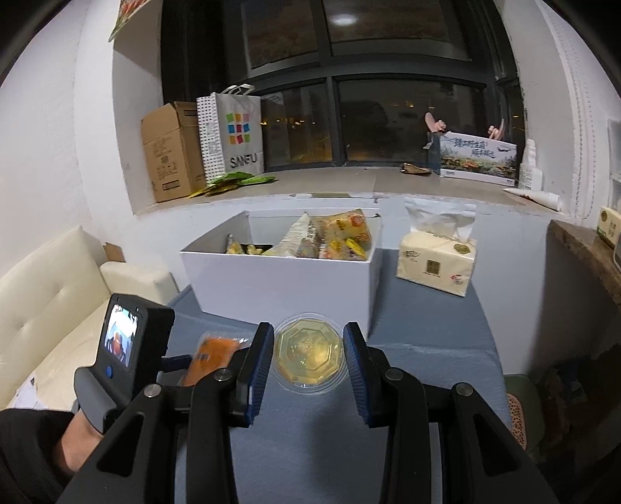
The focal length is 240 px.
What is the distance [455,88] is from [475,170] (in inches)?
17.07

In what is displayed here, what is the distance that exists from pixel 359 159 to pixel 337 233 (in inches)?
27.96

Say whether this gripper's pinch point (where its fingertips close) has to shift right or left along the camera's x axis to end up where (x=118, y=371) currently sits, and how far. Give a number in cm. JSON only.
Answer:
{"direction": "left", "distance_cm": 14.3}

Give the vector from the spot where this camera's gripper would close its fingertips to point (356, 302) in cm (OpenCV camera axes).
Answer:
(5.6, 0.2, 13.3)

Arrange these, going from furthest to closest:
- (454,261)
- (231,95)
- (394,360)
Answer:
(231,95) → (454,261) → (394,360)

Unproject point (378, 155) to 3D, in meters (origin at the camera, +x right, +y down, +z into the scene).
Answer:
(0.309, -0.480, 0.907)

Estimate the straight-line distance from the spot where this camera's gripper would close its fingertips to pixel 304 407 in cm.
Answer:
14.4

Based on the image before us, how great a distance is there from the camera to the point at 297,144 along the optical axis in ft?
3.279

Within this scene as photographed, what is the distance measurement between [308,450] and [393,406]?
173mm

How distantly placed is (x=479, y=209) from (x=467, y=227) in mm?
160

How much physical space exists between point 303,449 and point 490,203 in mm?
550

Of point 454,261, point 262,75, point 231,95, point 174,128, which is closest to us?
point 454,261

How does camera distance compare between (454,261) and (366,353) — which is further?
(454,261)

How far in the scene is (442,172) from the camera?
637mm

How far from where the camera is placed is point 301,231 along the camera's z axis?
405 mm

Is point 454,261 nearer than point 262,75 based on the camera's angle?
Yes

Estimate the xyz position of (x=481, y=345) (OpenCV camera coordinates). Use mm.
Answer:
(238, 105, 246)

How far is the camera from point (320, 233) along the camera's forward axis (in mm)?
414

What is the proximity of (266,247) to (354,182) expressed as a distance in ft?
1.023

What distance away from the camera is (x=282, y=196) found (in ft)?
1.793

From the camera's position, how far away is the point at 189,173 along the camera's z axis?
0.773m

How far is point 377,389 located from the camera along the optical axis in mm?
70

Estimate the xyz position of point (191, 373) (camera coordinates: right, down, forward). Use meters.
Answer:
(-0.143, 0.132, 0.253)

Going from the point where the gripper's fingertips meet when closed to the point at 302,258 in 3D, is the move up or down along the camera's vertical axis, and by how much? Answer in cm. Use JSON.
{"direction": "up", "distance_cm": 4.6}

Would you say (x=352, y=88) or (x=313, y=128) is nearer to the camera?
(x=352, y=88)

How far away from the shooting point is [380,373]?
0.255ft

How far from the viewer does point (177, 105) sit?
632mm
